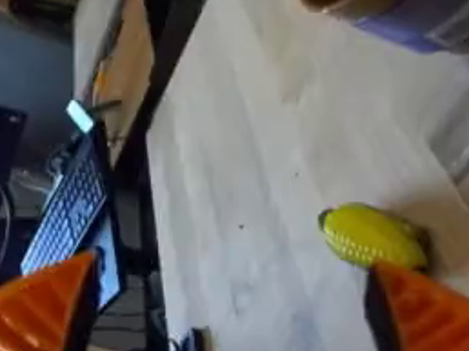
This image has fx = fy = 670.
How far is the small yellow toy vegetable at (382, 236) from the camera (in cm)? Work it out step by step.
Real span ≈ 6.4 cm
Edges: (323, 232), (426, 239)
Span in the image = sqrt((426 - 323)^2 + (239 - 232)^2) = 103 px
Depth = focal length * real span / span in the image = 670 * 6.4 / 103 = 41.6 cm
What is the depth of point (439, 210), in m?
0.387
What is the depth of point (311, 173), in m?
0.534
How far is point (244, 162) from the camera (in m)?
0.665
